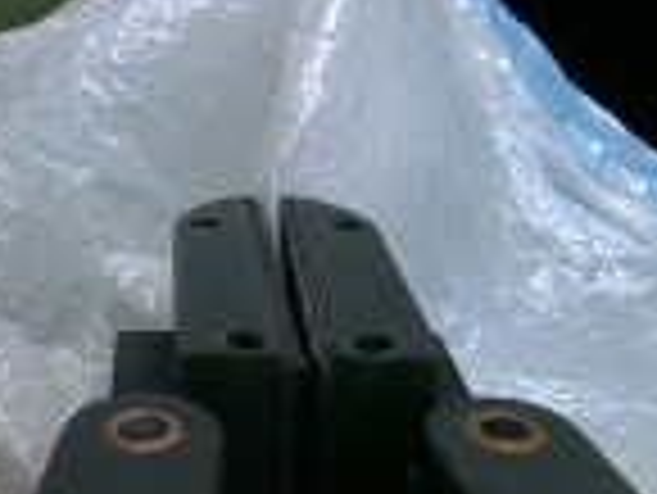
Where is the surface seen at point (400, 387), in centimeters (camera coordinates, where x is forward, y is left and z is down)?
(8.4, -0.6, 1.2)

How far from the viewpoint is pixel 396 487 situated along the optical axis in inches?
3.37

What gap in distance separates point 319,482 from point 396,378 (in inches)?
0.45

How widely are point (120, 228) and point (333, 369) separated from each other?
6.1 centimetres

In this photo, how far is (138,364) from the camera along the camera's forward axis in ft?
0.31

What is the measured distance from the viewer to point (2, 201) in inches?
5.25

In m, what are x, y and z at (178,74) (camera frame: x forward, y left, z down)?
(0.153, 0.024, -0.027)

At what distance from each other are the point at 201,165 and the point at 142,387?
60 millimetres

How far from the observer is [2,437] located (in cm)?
11.2

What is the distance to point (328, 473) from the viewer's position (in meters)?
0.09

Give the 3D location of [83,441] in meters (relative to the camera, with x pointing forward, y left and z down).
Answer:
(0.072, 0.019, 0.015)

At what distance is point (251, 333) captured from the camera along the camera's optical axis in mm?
87

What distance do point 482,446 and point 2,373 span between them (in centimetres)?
6.8

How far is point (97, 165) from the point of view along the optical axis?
0.14m

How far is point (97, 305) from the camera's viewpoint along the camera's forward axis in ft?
0.42

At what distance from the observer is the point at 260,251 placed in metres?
0.10
